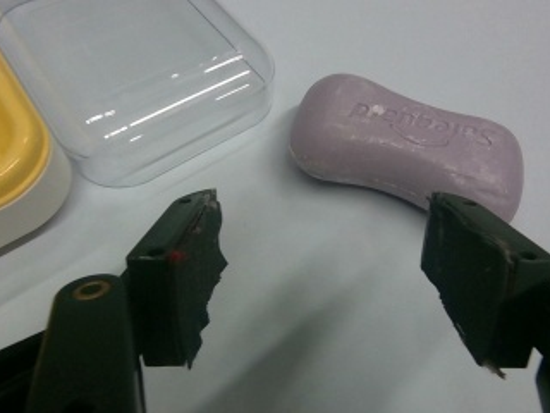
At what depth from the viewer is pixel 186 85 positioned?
0.182 meters

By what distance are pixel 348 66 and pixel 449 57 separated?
6.2 centimetres

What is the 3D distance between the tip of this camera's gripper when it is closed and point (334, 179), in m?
0.043

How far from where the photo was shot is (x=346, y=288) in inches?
5.57

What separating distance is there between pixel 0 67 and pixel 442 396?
19.1 cm

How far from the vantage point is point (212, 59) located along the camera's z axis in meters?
0.191

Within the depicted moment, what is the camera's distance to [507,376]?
0.130m

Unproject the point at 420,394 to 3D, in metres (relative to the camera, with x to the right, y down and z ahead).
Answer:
(0.050, 0.065, 0.126)

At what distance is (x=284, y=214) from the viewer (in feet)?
0.507

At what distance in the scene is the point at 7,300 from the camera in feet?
0.431

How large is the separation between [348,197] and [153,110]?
0.317 ft

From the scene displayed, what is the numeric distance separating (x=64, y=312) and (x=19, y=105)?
9.4cm

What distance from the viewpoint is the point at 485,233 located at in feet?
0.250

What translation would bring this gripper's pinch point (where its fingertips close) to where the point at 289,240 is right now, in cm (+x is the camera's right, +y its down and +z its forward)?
(-0.8, 0.6, 3.6)

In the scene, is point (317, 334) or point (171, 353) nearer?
point (171, 353)

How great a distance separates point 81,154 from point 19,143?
42mm

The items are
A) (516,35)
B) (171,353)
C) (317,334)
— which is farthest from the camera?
(516,35)

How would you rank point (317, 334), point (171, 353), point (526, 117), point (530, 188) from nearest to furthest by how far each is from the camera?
point (171, 353), point (317, 334), point (530, 188), point (526, 117)

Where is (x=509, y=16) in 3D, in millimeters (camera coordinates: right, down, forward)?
(152, -123, 235)

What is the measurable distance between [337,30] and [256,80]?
63 mm

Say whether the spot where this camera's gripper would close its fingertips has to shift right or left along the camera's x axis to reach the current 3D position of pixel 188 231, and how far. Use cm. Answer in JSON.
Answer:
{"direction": "left", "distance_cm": 3.2}

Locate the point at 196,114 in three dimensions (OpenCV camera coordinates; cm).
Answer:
(-3.6, -4.3, 17.4)

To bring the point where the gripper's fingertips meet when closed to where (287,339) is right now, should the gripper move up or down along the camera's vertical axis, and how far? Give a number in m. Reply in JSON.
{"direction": "down", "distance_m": 0.040}

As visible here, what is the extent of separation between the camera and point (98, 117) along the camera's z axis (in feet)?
0.554

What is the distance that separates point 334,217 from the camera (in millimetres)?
155

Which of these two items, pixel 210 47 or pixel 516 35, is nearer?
pixel 210 47

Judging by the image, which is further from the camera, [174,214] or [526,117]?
[526,117]
